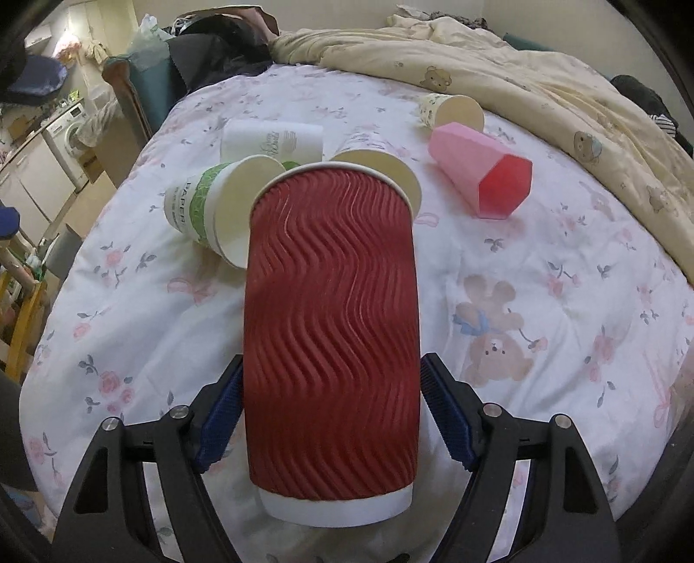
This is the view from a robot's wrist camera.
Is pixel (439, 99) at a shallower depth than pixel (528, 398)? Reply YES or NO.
NO

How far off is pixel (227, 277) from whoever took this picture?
~170 mm

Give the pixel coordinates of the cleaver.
can't see any cleaver

